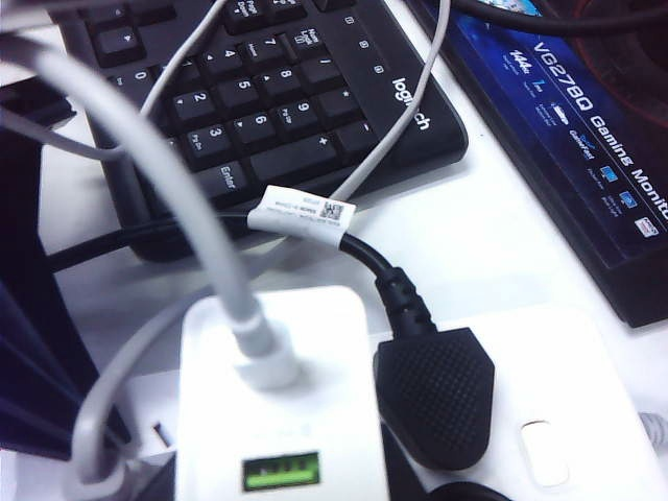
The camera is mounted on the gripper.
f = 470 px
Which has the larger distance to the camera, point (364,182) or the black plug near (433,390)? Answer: Point (364,182)
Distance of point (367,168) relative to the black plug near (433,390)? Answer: 3.9 in
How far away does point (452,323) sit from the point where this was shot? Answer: 5.9 in
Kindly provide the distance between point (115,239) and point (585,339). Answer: 6.6 in
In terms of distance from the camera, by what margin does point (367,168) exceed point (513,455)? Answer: 2.6 in
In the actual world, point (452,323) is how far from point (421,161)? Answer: 3.2 in
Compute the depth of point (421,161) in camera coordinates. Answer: 8.0 in
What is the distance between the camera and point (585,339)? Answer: 6.0 in
